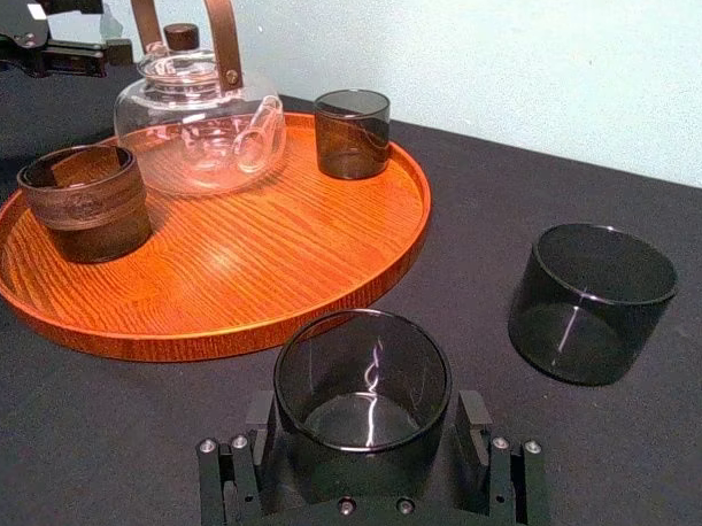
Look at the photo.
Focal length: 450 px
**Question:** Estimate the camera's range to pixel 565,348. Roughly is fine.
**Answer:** 223 millimeters

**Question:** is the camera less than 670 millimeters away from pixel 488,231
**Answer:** Yep

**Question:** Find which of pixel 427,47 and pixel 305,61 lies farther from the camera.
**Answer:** Pixel 305,61

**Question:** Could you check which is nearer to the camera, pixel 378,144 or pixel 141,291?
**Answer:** Pixel 141,291

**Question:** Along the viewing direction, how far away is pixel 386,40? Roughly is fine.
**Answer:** 502 millimeters

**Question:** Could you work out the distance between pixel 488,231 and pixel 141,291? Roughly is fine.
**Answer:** 249 millimeters

